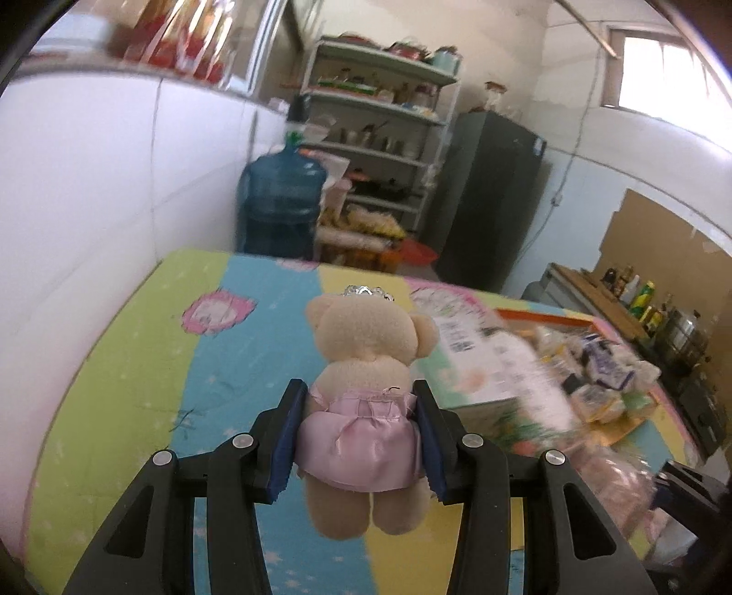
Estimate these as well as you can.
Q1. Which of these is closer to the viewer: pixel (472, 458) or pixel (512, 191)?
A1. Pixel (472, 458)

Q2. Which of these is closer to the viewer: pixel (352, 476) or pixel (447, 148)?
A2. Pixel (352, 476)

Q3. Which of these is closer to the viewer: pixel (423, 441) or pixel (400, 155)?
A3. Pixel (423, 441)

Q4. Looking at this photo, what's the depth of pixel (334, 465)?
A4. 8.1 cm

